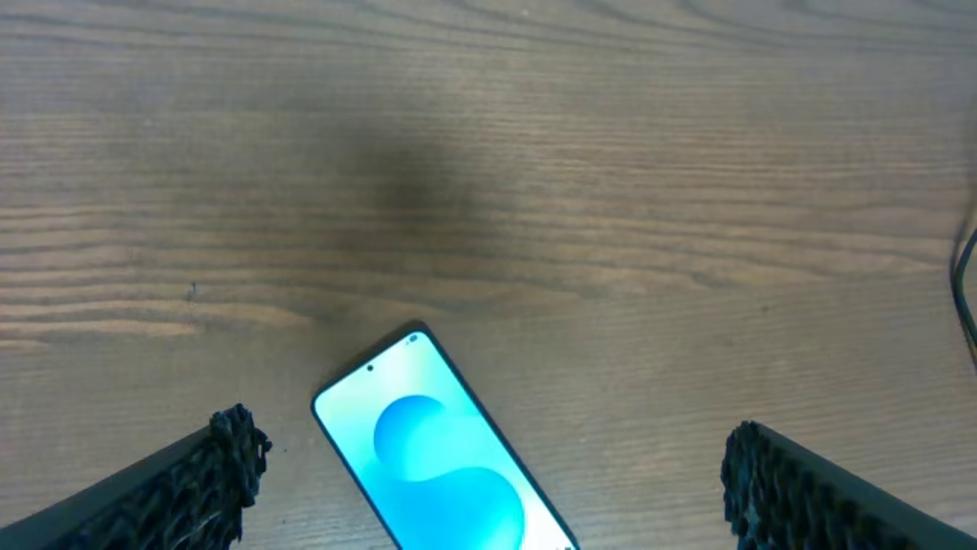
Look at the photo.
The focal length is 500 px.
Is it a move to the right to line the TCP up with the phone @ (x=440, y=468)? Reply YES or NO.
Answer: NO
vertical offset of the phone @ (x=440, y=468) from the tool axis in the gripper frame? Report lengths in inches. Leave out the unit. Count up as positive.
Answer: -5.3
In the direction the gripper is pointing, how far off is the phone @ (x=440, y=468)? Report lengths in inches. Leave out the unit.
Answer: 4.7
